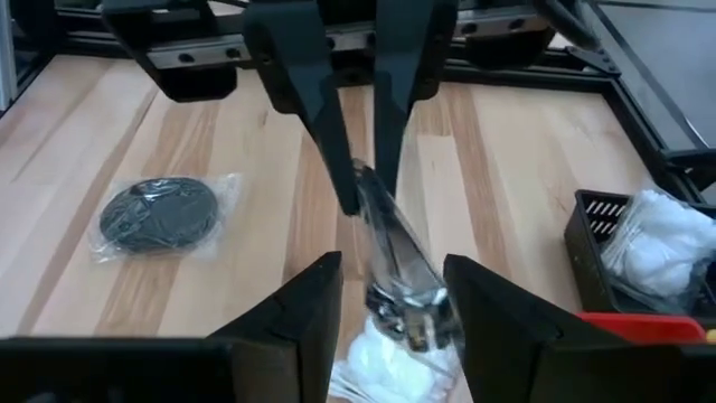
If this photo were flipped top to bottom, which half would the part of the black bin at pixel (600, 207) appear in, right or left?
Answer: Right
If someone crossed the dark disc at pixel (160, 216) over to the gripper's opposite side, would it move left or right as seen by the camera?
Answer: Right
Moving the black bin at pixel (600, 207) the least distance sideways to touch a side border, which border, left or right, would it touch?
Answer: Right
